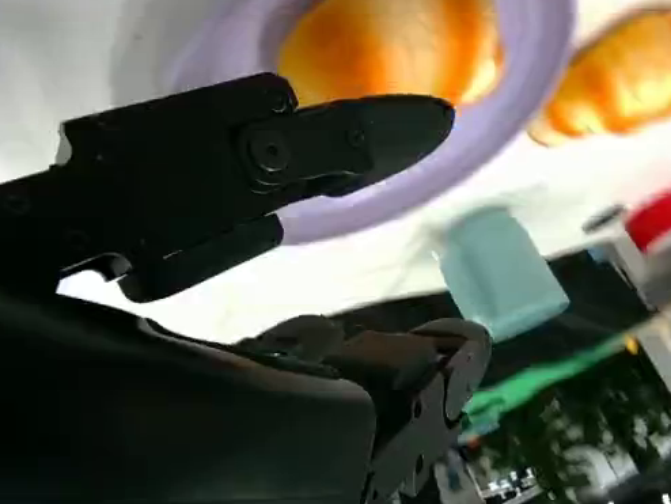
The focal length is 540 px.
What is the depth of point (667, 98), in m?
0.299
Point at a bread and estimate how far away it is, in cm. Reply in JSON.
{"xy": [393, 30], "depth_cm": 18.5}
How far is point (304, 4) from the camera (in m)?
0.184
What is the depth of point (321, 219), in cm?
31.9
